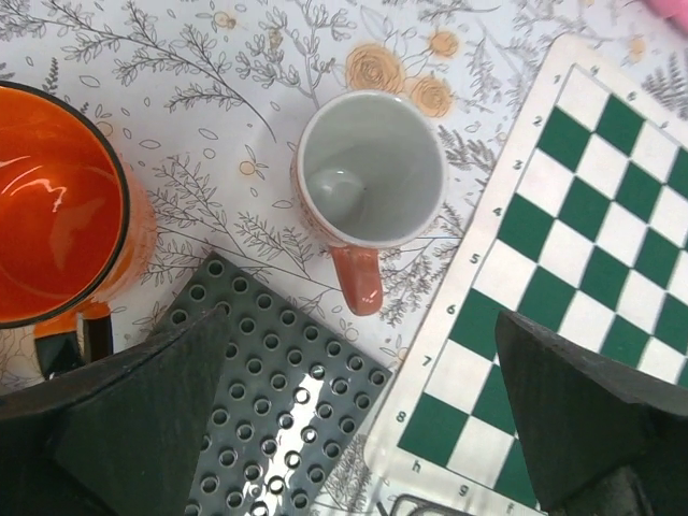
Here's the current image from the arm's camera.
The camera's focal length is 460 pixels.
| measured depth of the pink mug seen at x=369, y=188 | 28 cm. |
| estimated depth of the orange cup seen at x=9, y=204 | 24 cm. |
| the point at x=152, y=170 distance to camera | 26 cm. |
